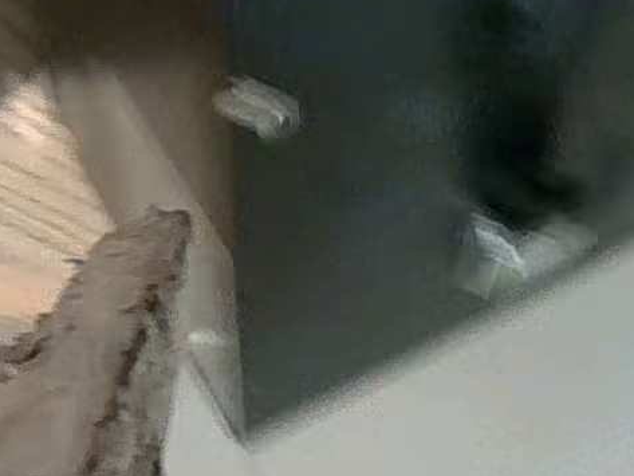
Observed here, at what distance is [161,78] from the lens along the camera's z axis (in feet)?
0.563

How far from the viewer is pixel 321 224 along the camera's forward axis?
177 millimetres

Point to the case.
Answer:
(438, 152)

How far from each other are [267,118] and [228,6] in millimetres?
24

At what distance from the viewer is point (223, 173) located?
15.7cm

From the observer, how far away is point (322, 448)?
45.1 cm

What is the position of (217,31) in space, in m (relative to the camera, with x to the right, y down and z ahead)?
(-0.014, -0.031, 0.134)

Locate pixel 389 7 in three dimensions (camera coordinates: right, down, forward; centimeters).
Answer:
(1.2, -3.7, 14.2)

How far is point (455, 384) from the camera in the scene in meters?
0.424

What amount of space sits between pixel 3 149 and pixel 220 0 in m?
0.223

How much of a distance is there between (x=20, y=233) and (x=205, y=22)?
0.251 meters

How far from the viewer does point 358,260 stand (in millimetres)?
193

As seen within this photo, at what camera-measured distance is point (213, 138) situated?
154 millimetres

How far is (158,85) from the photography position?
6.90 inches
